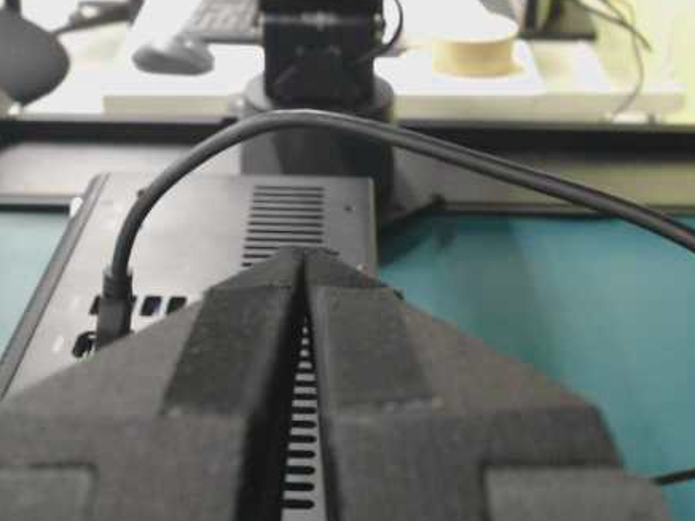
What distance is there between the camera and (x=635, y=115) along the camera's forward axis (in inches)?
41.77

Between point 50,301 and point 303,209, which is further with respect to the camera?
point 303,209

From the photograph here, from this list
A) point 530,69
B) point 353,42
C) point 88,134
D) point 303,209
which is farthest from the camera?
point 530,69

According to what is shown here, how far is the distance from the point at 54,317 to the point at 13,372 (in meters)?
0.03

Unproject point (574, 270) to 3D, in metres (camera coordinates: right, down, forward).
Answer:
(0.160, 0.007, 0.733)

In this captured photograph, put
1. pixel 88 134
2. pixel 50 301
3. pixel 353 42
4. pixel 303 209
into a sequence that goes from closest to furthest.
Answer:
pixel 50 301, pixel 303 209, pixel 353 42, pixel 88 134

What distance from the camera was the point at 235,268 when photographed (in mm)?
360

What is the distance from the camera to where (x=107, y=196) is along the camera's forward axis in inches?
15.98

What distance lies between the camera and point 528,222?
79.1 cm

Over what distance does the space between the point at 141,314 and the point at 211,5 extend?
36.75 inches

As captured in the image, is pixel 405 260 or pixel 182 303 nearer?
pixel 182 303

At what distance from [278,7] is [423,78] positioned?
42.8cm

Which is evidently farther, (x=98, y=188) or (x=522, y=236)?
(x=522, y=236)

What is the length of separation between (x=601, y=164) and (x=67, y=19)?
2.01 meters

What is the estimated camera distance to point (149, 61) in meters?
1.05

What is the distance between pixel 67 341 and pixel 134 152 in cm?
56.7

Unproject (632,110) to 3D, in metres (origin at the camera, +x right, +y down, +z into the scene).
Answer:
(0.288, -0.152, 1.053)

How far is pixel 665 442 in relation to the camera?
22.77 inches

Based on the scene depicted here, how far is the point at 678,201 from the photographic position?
2.706ft

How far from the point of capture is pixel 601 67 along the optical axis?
1.10 metres

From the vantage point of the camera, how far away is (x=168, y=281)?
0.35 meters

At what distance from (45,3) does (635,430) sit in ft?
7.59

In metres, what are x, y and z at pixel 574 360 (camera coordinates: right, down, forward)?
(0.139, 0.062, 0.639)
